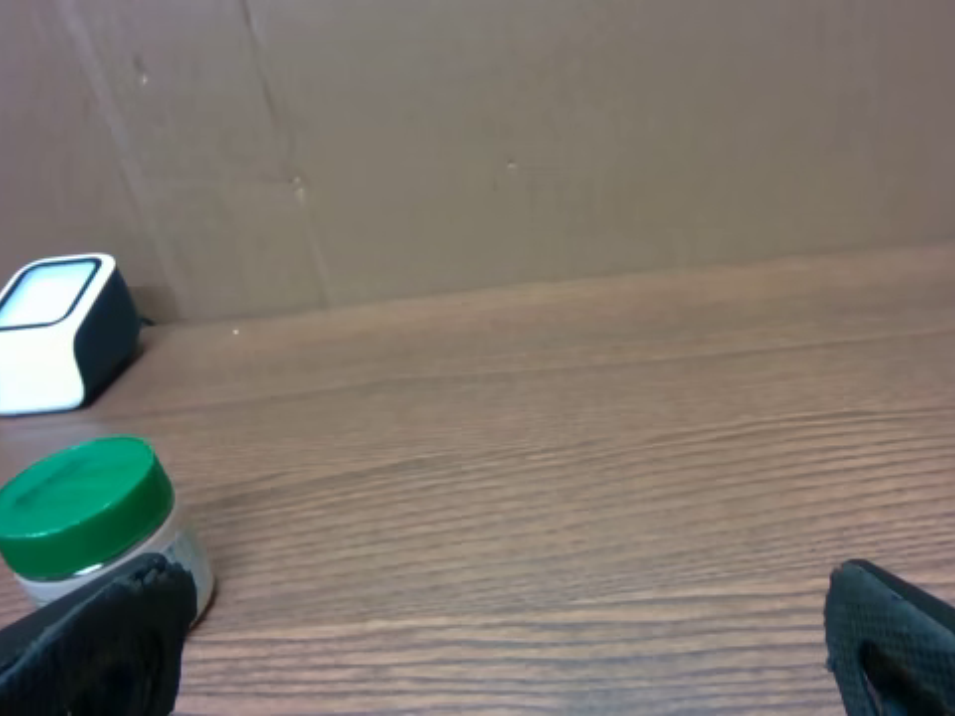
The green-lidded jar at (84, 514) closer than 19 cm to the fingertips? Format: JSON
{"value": false}
